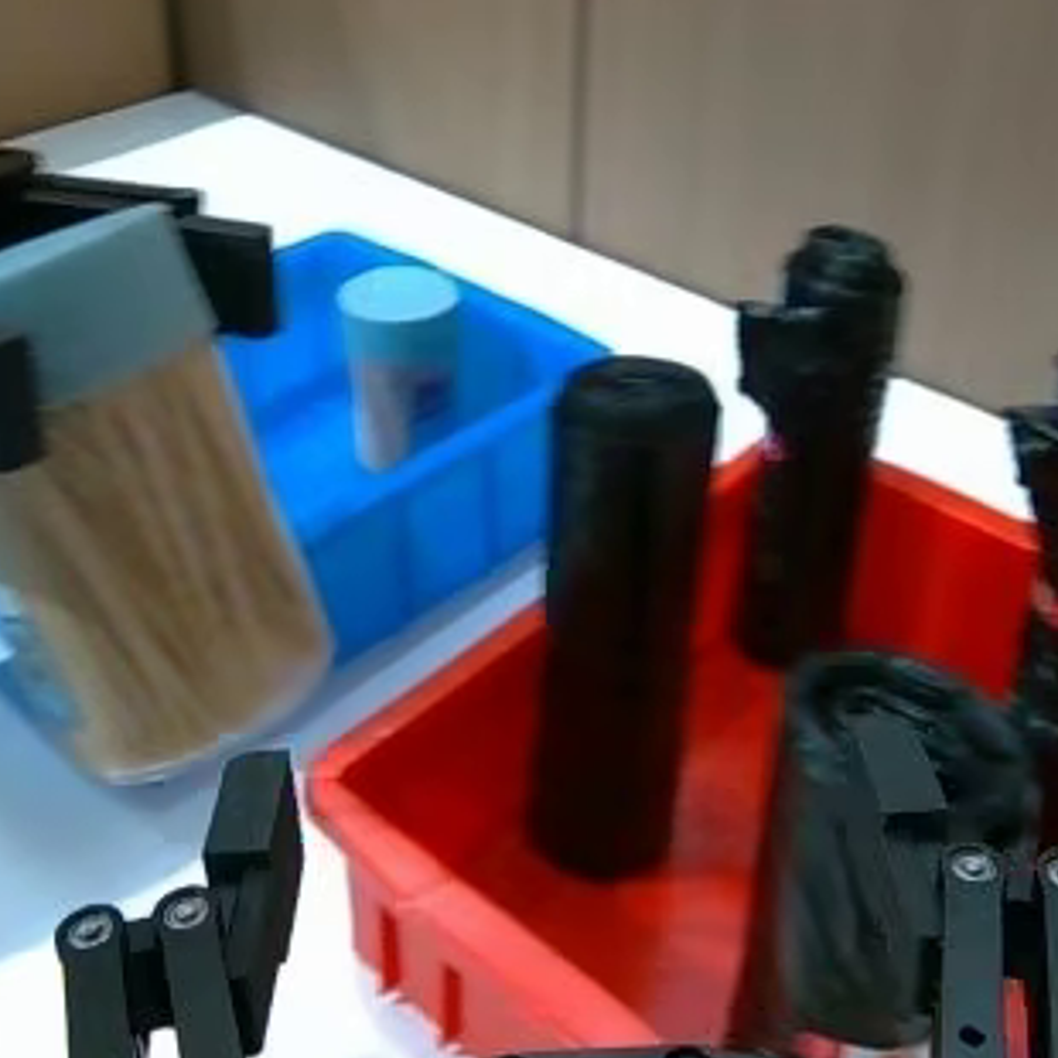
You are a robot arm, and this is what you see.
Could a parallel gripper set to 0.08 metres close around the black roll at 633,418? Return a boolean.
true
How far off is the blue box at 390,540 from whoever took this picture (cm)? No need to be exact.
48 centimetres
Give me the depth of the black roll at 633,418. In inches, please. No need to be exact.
13 inches
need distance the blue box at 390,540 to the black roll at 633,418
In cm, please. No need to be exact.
17 centimetres
